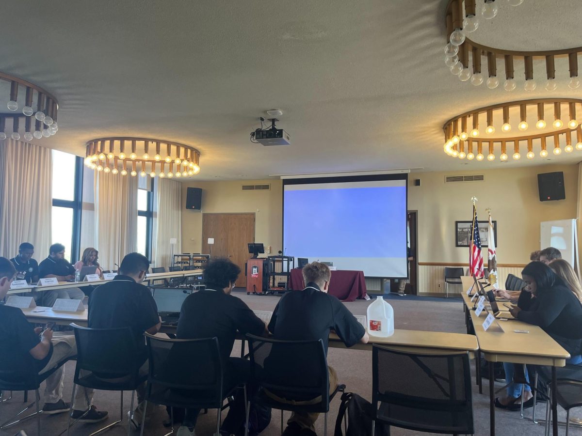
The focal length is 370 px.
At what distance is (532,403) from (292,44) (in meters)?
3.51

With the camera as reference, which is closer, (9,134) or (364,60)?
(364,60)

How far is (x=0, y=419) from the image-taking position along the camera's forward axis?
2746 mm

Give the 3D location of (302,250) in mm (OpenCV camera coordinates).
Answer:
(290, 821, 9383)

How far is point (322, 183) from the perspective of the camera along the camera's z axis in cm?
920

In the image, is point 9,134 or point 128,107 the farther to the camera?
point 9,134

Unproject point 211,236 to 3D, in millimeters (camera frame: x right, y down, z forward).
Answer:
(-2290, 522, 10586)

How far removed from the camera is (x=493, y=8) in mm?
2219

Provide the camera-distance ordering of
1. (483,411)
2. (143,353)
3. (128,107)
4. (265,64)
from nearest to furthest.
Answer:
(143,353) < (483,411) < (265,64) < (128,107)

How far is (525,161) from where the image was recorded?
769 cm

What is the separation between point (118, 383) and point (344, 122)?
13.6 ft

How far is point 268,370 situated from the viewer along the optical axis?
80.6 inches

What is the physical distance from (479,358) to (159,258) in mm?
8397

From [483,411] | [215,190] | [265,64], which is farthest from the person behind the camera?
[215,190]

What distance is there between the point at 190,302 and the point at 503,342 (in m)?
1.91

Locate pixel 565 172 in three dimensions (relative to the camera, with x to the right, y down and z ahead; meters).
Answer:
(5.91, -0.98, 7.95)

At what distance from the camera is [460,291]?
8.72 metres

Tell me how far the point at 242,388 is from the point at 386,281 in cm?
730

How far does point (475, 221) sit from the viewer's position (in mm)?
7551

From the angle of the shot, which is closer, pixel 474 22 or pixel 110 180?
pixel 474 22

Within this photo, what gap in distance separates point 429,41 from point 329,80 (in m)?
1.07

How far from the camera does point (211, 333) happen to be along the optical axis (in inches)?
85.5

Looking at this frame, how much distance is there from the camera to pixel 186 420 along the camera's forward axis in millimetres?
2246
